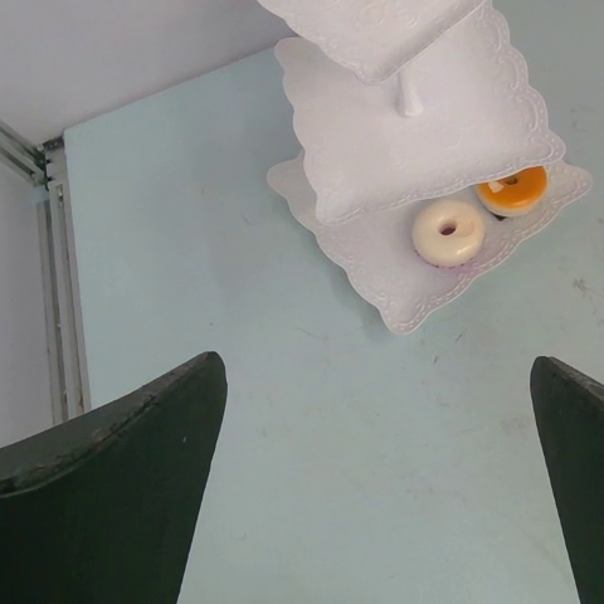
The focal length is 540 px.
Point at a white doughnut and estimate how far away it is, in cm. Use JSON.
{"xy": [449, 223], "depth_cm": 51.5}
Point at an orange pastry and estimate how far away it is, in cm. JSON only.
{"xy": [512, 194], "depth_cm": 51.0}
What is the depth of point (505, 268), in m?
0.524
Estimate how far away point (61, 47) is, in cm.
59.8
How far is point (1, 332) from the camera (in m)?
0.575
